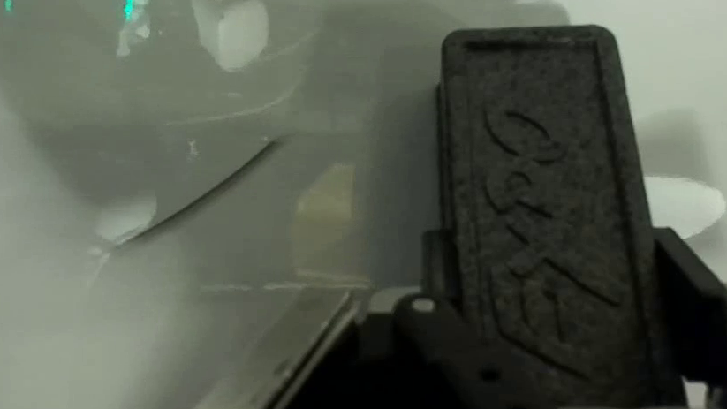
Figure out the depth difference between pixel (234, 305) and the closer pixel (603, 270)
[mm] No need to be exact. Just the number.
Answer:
44
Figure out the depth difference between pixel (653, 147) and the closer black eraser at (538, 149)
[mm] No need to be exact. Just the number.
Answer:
27
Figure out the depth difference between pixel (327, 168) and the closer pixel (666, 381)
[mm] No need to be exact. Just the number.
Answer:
57
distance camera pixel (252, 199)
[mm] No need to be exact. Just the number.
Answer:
185
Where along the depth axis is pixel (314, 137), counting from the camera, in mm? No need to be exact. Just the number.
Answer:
188
